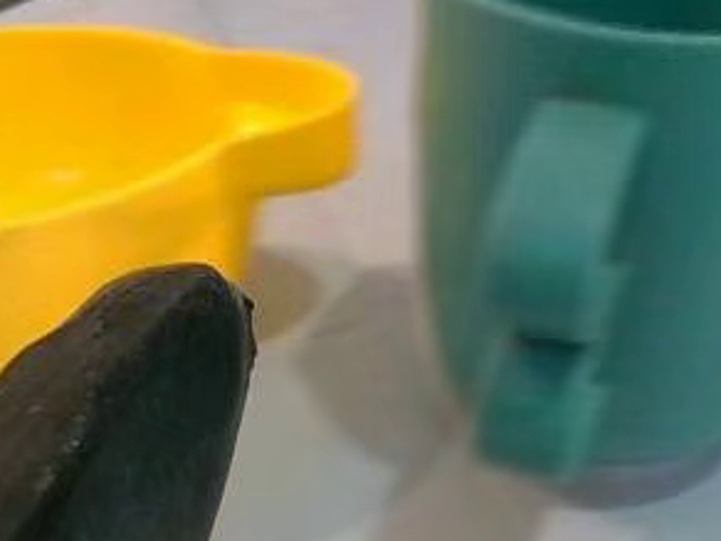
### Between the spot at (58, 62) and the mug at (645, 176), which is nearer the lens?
mug at (645, 176)

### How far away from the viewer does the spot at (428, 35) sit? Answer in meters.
0.160

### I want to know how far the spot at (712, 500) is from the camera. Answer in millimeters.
184

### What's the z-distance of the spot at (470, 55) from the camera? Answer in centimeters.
14.9

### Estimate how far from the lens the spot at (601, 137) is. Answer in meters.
0.133

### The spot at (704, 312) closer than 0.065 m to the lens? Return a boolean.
false

